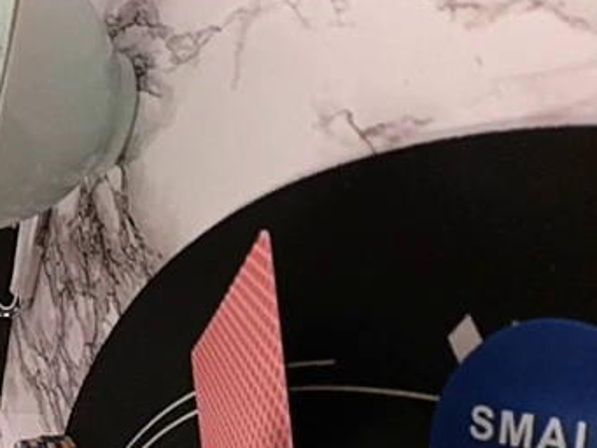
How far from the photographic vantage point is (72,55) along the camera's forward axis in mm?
193

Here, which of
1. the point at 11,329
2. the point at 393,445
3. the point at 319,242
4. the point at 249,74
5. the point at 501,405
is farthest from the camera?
the point at 11,329

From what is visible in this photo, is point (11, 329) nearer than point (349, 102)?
No

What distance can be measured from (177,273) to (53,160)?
0.063 metres

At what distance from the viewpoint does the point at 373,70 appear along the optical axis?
0.137 metres

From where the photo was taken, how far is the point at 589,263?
9.2 centimetres

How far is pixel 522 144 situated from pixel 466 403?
1.87 inches

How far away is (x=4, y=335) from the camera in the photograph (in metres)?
0.359

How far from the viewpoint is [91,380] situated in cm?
24.0

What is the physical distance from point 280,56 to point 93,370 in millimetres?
154

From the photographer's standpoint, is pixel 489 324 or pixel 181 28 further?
pixel 181 28

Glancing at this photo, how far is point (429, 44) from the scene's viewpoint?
0.412 ft

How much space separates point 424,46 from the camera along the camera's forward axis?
0.415 feet

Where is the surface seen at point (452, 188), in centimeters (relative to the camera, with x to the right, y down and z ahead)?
(3.0, -0.7, 11.5)

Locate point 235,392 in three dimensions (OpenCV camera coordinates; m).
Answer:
(-0.014, 0.037, 0.130)

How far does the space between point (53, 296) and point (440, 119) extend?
240mm

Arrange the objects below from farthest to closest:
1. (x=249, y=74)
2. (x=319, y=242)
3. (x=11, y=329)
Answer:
(x=11, y=329)
(x=249, y=74)
(x=319, y=242)

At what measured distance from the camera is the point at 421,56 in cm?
12.7

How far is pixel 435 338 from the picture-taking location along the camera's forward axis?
11.5 centimetres

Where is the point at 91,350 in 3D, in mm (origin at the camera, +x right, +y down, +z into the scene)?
(-89, 56, 248)

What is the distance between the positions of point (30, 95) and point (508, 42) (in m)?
0.147

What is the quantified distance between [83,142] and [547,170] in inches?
6.58

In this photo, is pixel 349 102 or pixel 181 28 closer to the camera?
pixel 349 102
